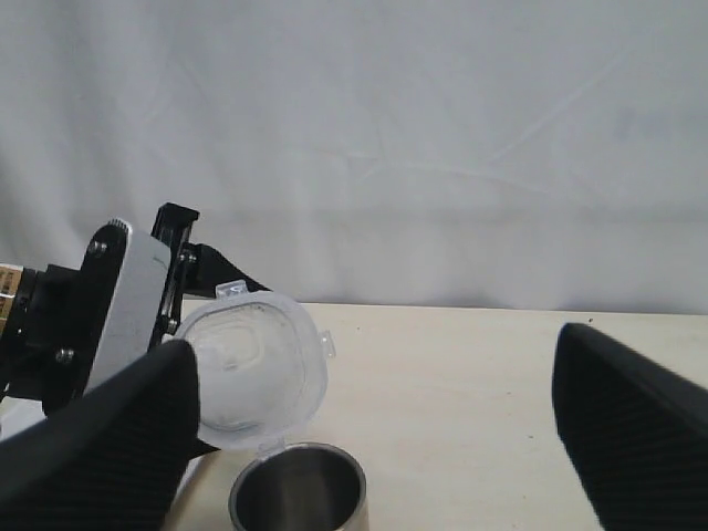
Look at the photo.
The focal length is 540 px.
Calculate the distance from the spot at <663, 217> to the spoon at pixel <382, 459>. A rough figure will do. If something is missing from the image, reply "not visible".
not visible

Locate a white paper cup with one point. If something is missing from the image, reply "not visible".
not visible

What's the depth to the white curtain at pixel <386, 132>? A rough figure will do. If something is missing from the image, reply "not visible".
0.60 metres

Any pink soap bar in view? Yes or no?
no

